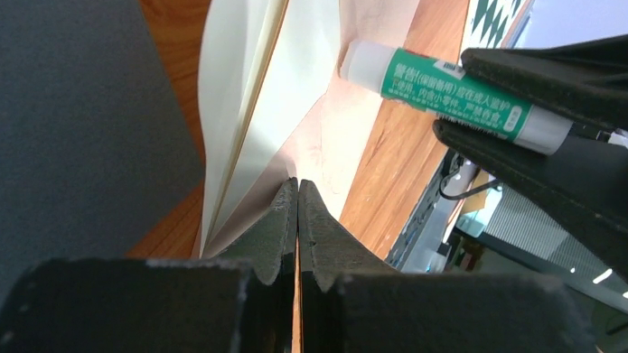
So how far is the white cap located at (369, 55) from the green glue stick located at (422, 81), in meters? Around 0.021 m
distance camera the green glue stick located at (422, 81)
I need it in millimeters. Around 131 mm
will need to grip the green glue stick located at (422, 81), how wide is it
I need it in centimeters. Around 1.6 cm
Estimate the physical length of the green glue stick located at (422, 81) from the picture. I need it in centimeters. Around 7.6 cm
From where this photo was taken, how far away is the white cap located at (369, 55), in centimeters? Around 13.9 cm
